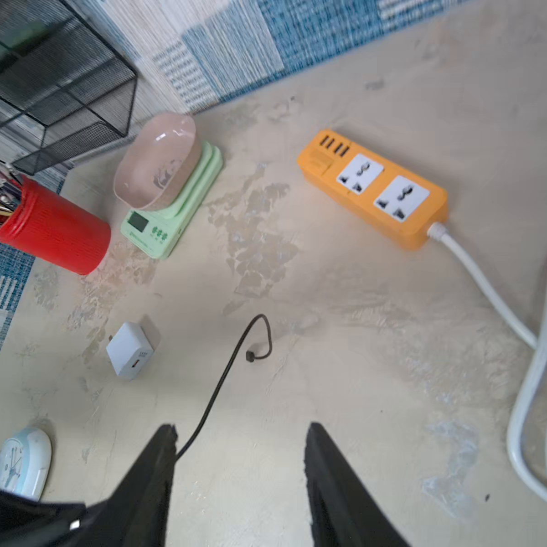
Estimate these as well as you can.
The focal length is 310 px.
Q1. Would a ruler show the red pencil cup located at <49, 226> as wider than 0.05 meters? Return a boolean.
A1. true

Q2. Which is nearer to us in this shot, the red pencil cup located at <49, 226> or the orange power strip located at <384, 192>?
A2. Looks like the orange power strip.

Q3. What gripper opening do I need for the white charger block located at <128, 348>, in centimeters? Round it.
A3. I'd put it at 6 centimeters.

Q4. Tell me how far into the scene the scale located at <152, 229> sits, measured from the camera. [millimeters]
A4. Approximately 480 millimeters.

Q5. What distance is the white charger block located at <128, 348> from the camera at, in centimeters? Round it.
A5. I'd say 41 centimeters.

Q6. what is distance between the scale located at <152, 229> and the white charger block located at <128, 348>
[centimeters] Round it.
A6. Just about 17 centimeters.

